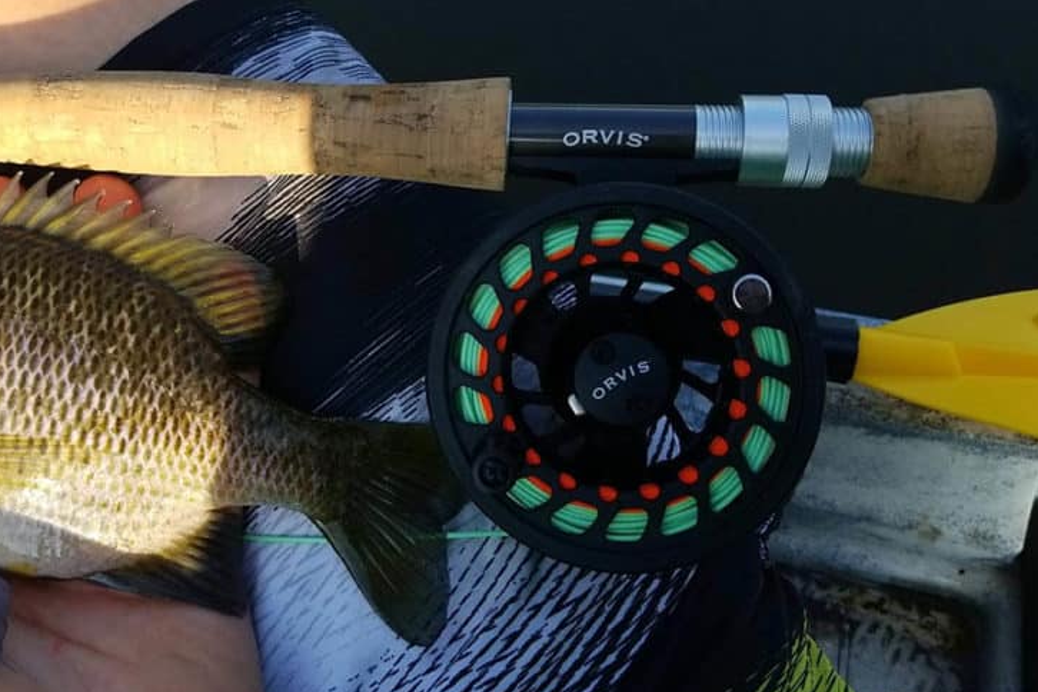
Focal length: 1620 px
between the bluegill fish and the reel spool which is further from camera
From the camera's viewpoint, the farther of the bluegill fish and the reel spool is the bluegill fish.
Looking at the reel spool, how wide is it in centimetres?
The real width of the reel spool is roughly 9.2 cm.
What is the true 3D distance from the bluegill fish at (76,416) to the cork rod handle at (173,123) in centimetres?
The estimated distance from the cork rod handle at (173,123) to the bluegill fish at (76,416) is 8.2 cm.
